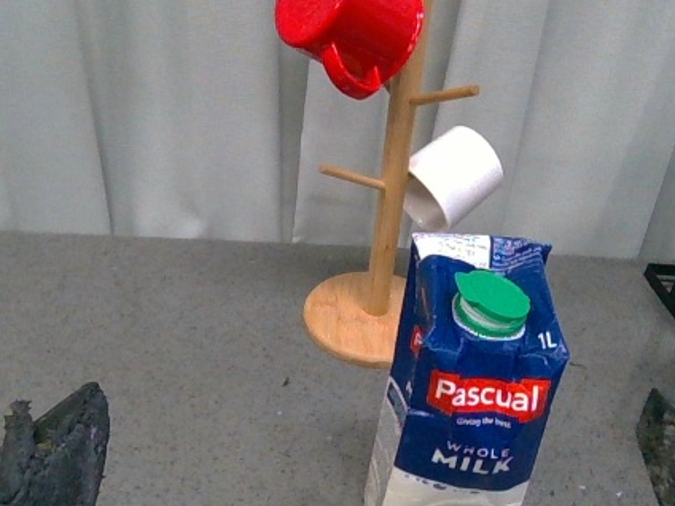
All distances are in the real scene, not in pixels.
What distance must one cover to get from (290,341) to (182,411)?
120 millimetres

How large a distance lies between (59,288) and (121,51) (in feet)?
0.763

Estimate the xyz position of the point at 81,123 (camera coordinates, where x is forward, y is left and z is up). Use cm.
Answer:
(62.9, 25.4, 12.9)

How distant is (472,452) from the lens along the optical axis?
280 mm

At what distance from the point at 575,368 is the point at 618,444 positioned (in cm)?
8.9

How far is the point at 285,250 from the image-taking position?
2.245 ft

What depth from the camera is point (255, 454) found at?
0.442m

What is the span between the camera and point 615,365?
0.568 metres

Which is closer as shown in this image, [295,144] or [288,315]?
[288,315]

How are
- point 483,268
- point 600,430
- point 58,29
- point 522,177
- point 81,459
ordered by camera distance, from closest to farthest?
1. point 81,459
2. point 483,268
3. point 600,430
4. point 58,29
5. point 522,177

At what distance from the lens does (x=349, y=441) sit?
1.509 ft

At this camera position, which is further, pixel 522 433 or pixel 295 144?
pixel 295 144

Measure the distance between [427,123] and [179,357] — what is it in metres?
0.324

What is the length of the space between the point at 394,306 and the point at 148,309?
226 millimetres

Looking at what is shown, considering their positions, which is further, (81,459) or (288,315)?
(288,315)

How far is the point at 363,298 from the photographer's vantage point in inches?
23.53

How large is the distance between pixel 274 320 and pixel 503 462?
12.73 inches

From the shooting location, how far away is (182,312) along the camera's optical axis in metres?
0.578

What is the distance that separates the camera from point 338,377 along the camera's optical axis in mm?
518

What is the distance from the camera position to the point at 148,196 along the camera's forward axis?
0.677m

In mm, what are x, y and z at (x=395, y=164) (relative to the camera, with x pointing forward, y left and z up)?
(498, -44, 67)

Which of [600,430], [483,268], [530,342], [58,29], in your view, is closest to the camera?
[530,342]

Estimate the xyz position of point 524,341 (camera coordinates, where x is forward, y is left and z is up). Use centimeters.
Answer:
(27.9, -8.1, -3.9)
